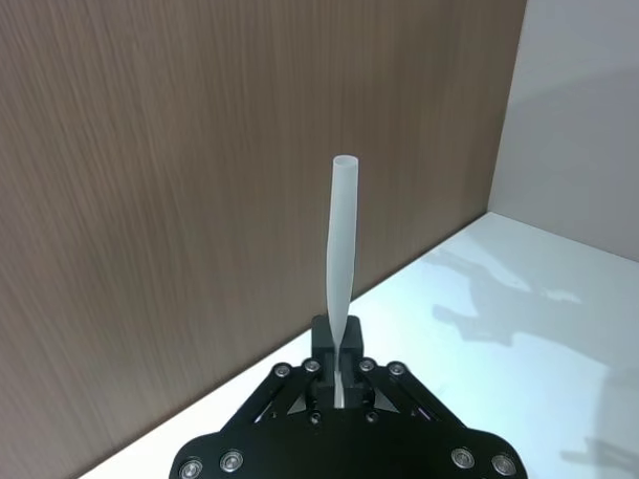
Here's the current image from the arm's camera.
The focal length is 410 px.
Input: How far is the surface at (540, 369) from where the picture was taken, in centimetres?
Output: 44.6 centimetres
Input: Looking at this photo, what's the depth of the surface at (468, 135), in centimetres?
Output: 60.7 centimetres
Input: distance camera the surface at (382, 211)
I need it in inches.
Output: 20.7 inches
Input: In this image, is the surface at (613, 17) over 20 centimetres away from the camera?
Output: yep
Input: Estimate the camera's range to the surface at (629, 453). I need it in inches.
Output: 14.4 inches
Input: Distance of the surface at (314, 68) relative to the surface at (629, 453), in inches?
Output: 17.5 inches
